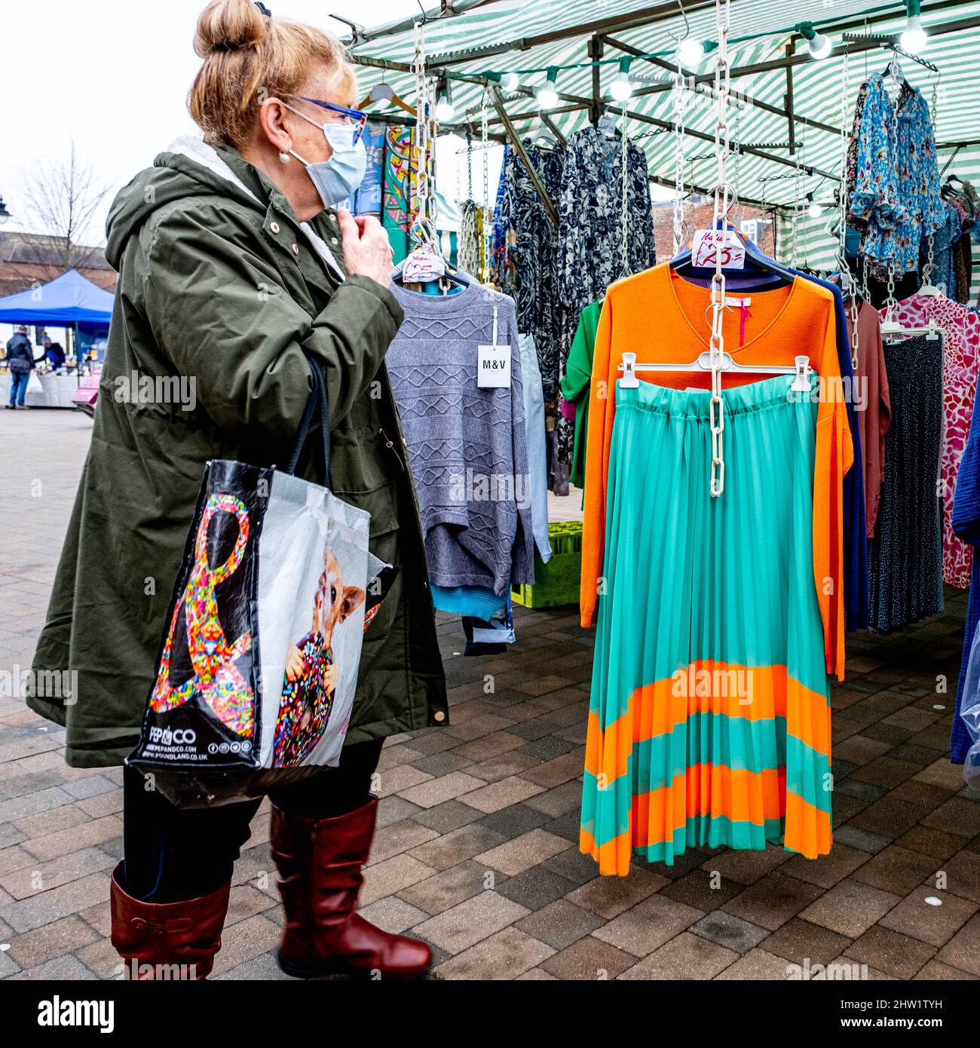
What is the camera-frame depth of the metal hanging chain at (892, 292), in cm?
479.7
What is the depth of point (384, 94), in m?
4.969
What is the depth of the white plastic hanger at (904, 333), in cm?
455.5
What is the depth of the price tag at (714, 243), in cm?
266.0
